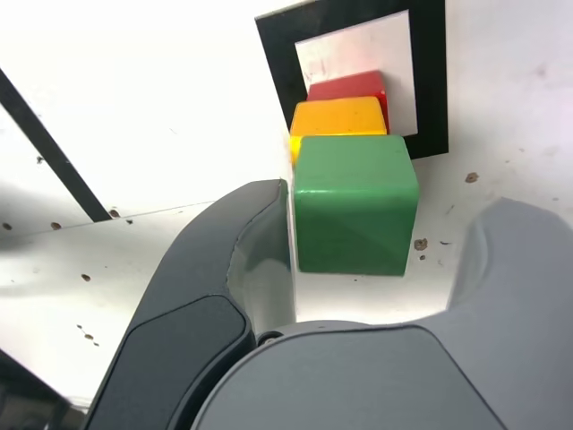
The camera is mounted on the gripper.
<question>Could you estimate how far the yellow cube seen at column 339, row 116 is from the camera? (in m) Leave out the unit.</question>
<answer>0.150</answer>
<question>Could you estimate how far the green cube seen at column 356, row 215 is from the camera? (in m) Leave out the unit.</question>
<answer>0.102</answer>
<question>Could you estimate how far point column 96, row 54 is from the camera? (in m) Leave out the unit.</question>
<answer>0.212</answer>
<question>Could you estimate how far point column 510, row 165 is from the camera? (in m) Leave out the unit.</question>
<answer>0.223</answer>
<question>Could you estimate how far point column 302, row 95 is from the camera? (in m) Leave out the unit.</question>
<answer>0.212</answer>
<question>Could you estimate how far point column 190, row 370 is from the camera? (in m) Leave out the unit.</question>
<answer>0.062</answer>
